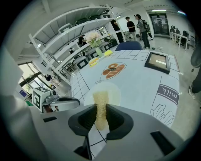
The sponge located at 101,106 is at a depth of 98 mm.
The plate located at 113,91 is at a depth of 172 mm.
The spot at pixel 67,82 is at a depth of 822 mm.
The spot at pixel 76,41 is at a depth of 3595 mm.
